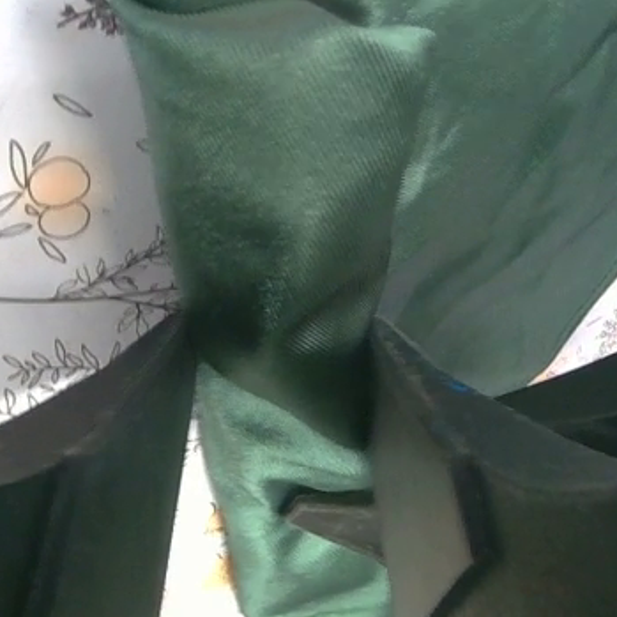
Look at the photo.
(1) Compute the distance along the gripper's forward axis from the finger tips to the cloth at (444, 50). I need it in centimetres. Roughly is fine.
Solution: 4 centimetres or so.
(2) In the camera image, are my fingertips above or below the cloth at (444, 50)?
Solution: In the camera image, the fingertips are below the cloth at (444, 50).
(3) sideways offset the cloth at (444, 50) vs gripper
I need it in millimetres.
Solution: 34 millimetres to the right.
